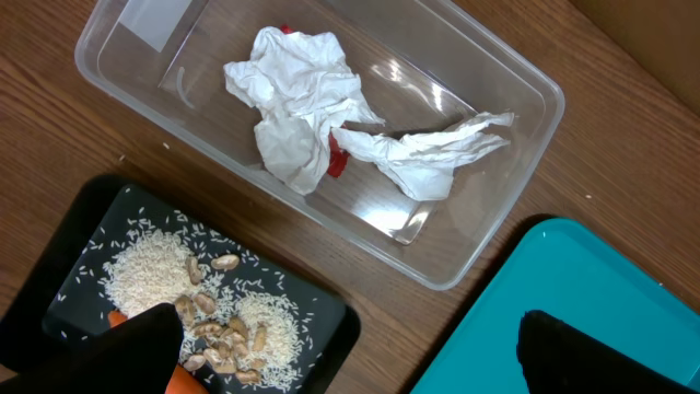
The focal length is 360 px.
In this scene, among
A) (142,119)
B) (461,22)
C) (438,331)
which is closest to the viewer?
(461,22)

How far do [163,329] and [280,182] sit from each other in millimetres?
224

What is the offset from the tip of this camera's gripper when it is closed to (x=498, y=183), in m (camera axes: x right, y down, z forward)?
(0.123, -0.046, 0.202)

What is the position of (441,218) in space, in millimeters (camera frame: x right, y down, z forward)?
(92, 21, 370)

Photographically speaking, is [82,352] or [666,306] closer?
[82,352]

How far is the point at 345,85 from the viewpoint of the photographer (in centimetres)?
30.7

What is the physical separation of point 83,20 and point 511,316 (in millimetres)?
514

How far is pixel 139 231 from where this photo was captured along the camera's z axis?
331 millimetres

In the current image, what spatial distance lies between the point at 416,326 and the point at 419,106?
229mm

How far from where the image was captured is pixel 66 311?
0.33 m

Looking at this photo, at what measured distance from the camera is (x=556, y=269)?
388 mm

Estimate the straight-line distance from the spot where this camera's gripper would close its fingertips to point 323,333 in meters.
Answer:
0.28

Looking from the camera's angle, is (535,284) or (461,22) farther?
(535,284)

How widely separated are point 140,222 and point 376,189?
227mm

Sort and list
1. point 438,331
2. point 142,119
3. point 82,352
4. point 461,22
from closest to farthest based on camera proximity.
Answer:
point 82,352
point 461,22
point 142,119
point 438,331

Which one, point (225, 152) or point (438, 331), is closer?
point (225, 152)

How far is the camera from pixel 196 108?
0.34 meters

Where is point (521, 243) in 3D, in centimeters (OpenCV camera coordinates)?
(17.8, 4.7, 37.3)

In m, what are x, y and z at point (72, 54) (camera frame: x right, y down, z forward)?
(-0.254, -0.131, 0.320)

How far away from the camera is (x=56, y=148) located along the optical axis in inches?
12.72

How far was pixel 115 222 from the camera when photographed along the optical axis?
0.33 metres

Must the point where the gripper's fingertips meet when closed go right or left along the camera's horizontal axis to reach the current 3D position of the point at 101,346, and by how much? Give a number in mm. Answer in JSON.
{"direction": "left", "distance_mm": 48}

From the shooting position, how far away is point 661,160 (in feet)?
1.30

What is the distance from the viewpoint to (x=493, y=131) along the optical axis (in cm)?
32.1

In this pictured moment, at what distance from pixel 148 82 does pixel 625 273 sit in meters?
0.53

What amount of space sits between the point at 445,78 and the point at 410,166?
0.319ft

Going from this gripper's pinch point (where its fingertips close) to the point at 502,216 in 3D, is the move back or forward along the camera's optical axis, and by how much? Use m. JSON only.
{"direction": "forward", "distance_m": 0.177}
